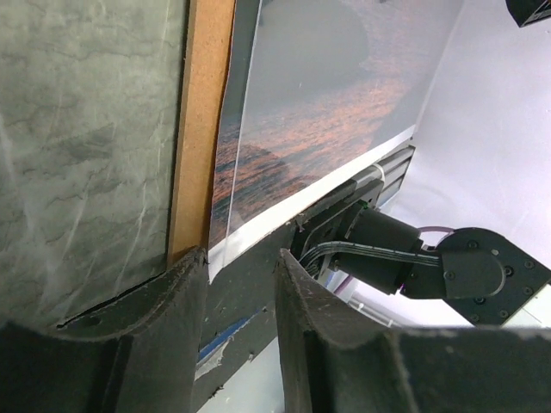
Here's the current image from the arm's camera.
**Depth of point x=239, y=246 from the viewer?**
About 18.3 centimeters

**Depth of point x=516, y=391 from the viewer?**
About 3.1 centimeters

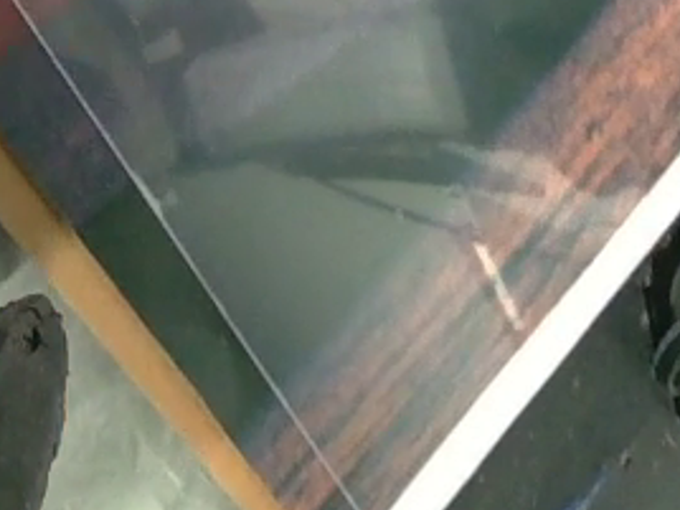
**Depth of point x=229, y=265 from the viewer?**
About 19.2 centimeters

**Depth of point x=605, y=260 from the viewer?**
About 27.5 centimeters

